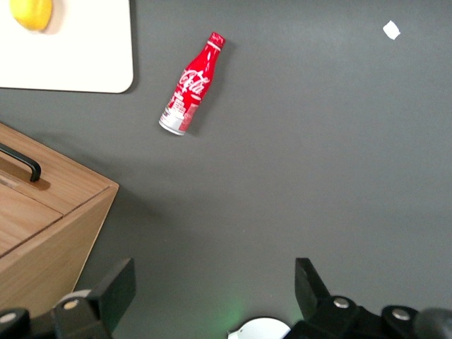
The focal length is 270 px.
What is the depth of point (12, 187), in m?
0.420
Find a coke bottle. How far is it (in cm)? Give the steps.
Location: (195, 81)
Edge pixels: (170, 131), (218, 34)
Apparent size = √((218 - 170)² + (131 - 34)²) = 108 px
True size ≈ 18.6 cm
Depth = focal length · true size / apparent size = 270 · 18.6 / 108 = 46.5 cm
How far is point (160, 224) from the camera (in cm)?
60.3
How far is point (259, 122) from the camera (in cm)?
53.0
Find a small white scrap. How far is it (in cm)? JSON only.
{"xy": [391, 30], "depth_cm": 47.6}
